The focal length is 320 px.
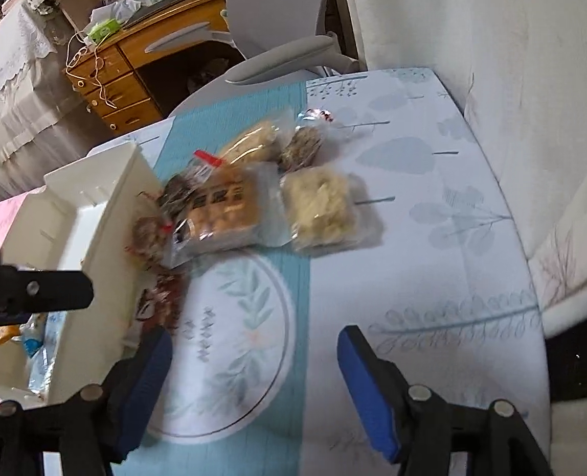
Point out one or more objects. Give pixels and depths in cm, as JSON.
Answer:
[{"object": "leaf-print cloth", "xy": [432, 255], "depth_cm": 25.9}, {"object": "grey chair", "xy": [284, 50], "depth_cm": 49.3}]

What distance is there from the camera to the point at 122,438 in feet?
0.192

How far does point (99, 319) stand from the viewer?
240 mm

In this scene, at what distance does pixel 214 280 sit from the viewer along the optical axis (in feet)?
0.973

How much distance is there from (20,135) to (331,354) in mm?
1843

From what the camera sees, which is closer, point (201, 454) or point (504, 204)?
point (201, 454)

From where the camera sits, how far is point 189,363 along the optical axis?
0.836 feet

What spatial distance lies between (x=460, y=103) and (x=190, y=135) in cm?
39.6

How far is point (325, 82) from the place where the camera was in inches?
17.14

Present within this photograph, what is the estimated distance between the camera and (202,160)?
32.8 cm

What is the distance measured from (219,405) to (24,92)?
64.92 inches

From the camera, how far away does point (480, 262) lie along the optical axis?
9.58 inches

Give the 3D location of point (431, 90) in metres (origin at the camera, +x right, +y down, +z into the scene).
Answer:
(0.201, -0.208, 0.379)

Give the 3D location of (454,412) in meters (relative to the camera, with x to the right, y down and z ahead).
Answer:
(0.048, 0.049, 0.071)

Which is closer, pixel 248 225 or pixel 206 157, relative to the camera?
pixel 248 225

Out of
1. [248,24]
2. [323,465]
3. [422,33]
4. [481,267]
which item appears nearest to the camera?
[323,465]

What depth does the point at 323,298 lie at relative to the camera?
262 millimetres

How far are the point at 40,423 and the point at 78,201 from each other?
46.6 cm
